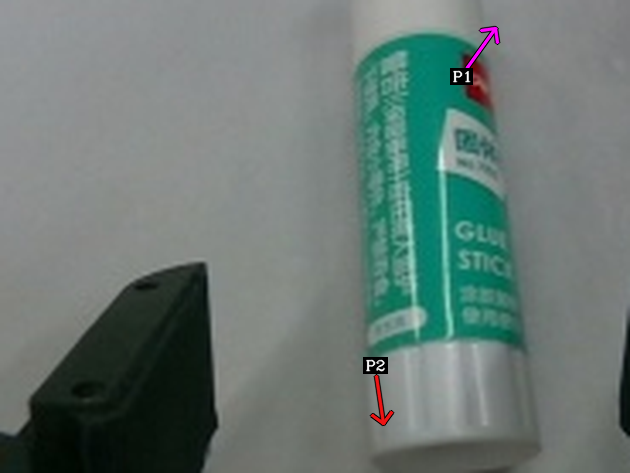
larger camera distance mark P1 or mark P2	mark P1
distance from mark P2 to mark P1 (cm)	10.0
